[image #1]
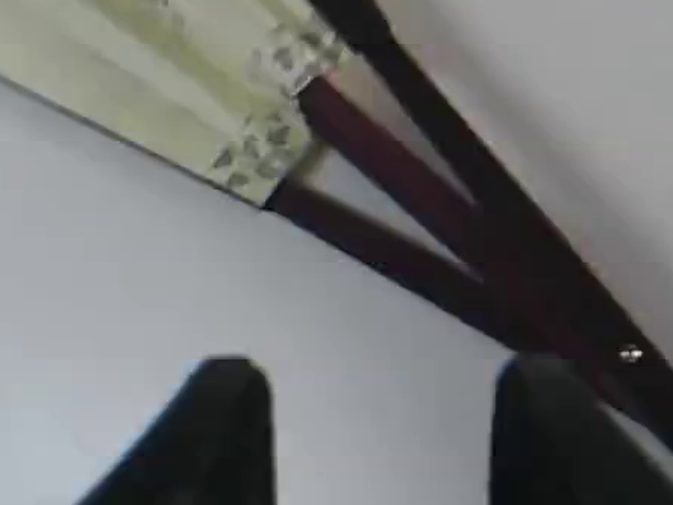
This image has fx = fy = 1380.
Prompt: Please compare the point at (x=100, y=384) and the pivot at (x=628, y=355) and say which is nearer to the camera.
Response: pivot at (x=628, y=355)

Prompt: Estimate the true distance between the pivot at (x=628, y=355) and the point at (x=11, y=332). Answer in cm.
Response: 17.4

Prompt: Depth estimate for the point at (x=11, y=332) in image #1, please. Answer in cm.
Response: 38.6

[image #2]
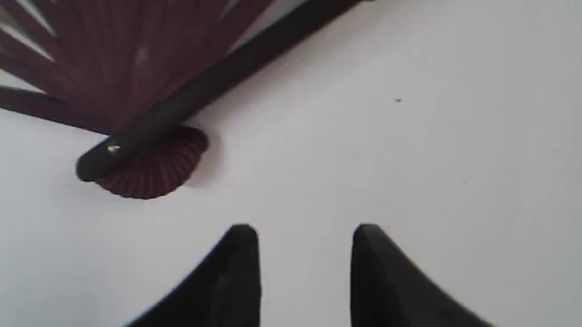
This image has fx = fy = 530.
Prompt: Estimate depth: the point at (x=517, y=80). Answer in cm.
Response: 16.4

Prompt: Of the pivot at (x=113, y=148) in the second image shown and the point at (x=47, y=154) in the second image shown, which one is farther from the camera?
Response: point at (x=47, y=154) in the second image shown

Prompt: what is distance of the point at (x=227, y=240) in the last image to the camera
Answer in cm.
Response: 10.8

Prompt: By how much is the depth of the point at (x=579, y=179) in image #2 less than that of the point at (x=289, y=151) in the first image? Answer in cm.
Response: 20.5

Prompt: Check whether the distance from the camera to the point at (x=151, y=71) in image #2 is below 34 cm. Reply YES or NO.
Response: YES

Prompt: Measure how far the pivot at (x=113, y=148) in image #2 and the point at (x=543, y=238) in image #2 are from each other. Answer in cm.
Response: 15.6

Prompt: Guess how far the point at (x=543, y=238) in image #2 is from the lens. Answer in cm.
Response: 17.4

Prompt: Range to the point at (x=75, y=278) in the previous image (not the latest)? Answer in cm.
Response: 38.3

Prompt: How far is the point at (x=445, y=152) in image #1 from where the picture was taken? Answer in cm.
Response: 34.4

